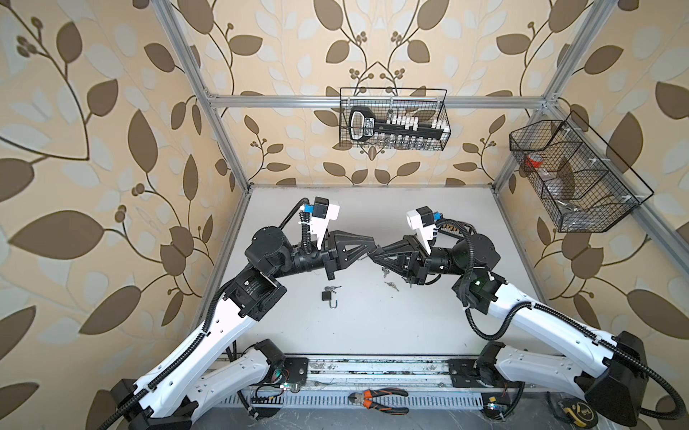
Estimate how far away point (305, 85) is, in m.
0.912
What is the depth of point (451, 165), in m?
1.178
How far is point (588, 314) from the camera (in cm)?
77.8
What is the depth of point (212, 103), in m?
0.939
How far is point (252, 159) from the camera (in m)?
1.157
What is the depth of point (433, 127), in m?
0.837
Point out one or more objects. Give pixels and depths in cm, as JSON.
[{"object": "side wire basket", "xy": [577, 178], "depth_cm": 77.7}, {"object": "black padlock open shackle", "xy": [326, 295], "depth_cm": 89.7}, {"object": "back wire basket", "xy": [386, 118], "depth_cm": 82.9}, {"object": "black socket holder rail", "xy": [363, 126], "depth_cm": 86.0}]
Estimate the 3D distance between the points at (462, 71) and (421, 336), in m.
0.864
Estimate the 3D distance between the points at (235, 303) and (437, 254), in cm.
39.3
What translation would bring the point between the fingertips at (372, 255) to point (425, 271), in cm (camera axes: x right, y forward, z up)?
10.0, -2.8, -2.6
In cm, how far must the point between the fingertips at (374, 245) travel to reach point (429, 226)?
11.5
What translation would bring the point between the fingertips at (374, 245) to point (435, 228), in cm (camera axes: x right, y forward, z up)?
12.3, -0.3, 3.5
